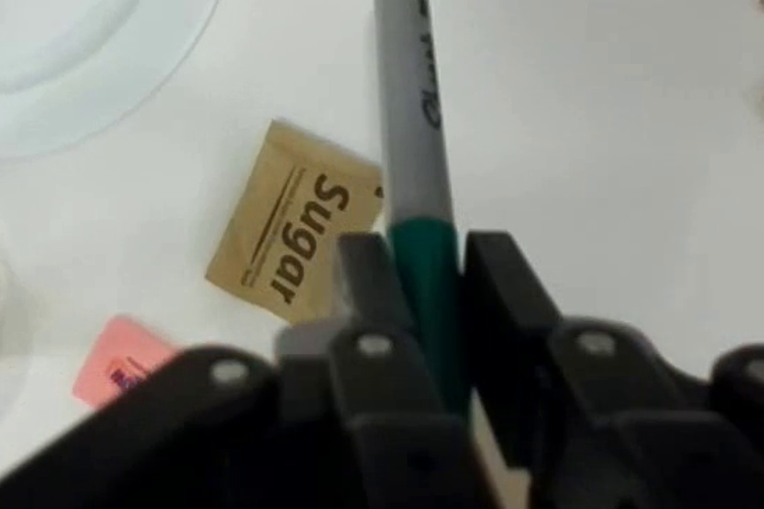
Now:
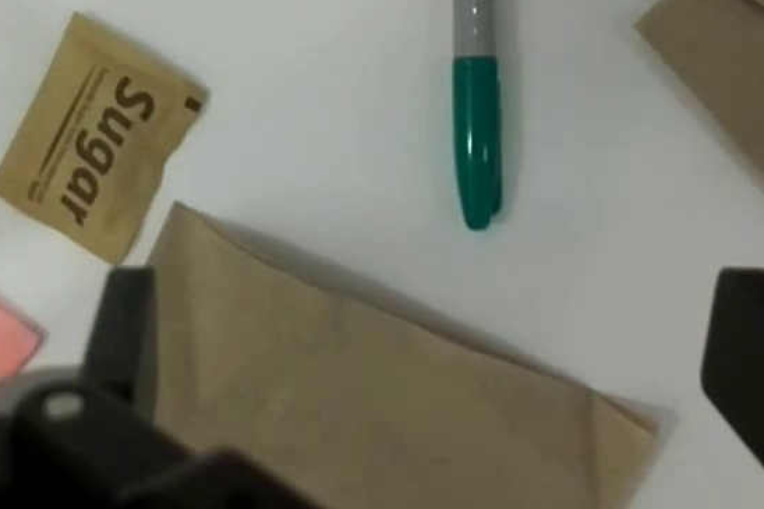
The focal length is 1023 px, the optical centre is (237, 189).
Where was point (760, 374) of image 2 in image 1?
on the gripper
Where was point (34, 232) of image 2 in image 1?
[247, 313]
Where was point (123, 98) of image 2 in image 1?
[321, 192]
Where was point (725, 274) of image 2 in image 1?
moved
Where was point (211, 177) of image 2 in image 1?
hidden
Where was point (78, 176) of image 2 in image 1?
[286, 262]
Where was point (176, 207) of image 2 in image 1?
hidden
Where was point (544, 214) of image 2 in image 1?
[696, 263]
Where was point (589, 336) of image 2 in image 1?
hidden
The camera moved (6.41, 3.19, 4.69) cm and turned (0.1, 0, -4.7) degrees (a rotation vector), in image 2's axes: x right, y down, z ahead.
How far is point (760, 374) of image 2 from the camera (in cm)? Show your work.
In image 1: it moves with the camera, so can't triangulate
Depth ~ 14.3 cm
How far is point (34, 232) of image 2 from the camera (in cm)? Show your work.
In image 1: (247, 313)
Lens distortion: small
Corrected for the turn = (247, 313) rotated by (-0.1, 0, 4.7) degrees = (237, 315)
Disparity in x = 237 - 34 = 203 px
Pixels from centre = 237 - 237 = 0 px
Depth = (focal length * move right - pixels from centre * move ahead) / disparity = (1023 * 6.41 - 0 * 4.69) / 203 = (6557.43 - 0) / 203 = 6557.43 / 203 = 32.3 cm
